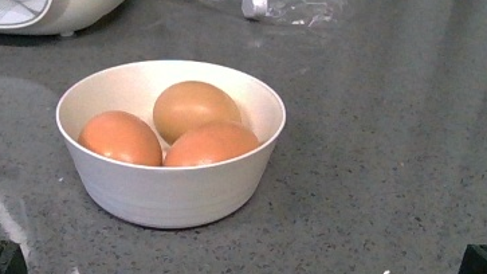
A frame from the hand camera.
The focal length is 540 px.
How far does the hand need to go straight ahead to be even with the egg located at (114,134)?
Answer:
15.7 centimetres
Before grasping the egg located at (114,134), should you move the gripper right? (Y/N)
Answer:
N
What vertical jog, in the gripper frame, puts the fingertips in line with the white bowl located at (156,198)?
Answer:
7.7 centimetres down
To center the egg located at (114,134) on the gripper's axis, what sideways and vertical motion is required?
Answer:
4.6 centimetres left, 6.3 centimetres down
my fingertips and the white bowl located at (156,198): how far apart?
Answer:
14.8 centimetres
